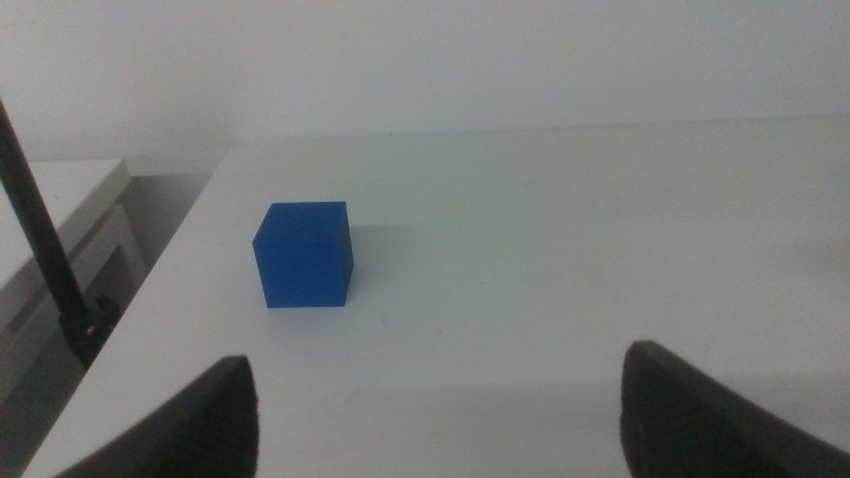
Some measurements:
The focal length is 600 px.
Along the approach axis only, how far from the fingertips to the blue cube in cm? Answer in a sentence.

The along-axis distance from the fingertips to the blue cube works out to 23.9 cm.

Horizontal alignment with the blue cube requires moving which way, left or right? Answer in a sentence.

The blue cube lies to the gripper's left.

